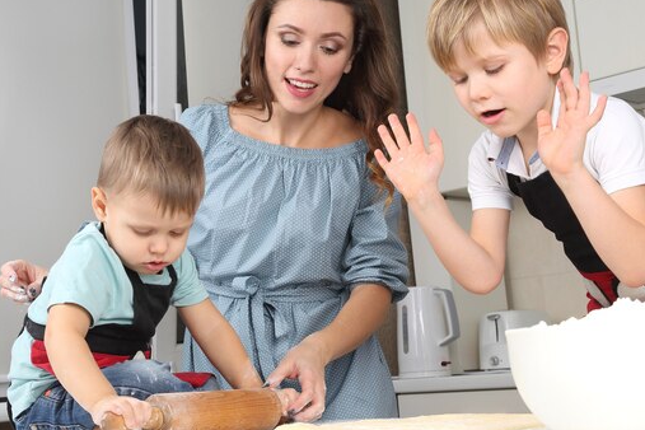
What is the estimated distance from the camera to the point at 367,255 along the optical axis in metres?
1.70

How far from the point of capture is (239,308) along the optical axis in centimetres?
166

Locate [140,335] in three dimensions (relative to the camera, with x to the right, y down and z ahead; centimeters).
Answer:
(-24, 16, 121)

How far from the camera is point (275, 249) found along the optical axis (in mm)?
1667

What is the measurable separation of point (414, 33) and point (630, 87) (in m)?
0.81

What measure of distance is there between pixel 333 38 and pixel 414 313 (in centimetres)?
126

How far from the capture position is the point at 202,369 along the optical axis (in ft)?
5.40

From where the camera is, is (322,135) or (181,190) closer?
(181,190)

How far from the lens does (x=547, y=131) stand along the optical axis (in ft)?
3.36

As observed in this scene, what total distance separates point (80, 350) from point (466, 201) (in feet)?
6.87

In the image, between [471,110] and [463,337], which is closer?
[471,110]

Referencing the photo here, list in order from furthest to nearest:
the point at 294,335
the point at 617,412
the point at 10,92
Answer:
the point at 10,92 > the point at 294,335 > the point at 617,412

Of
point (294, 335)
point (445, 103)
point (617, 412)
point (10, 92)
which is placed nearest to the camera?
point (617, 412)

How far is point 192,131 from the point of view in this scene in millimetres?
1806

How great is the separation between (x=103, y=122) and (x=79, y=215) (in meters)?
0.28

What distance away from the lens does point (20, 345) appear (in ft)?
3.87

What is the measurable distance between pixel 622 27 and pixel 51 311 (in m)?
1.83

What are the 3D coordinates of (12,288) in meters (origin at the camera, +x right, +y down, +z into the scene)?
(-0.44, 0.10, 1.31)

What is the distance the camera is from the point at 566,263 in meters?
2.88

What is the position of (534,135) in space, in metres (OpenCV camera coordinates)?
(0.30, -0.11, 1.29)

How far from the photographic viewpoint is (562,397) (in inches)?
26.7

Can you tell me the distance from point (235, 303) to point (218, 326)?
0.32 metres
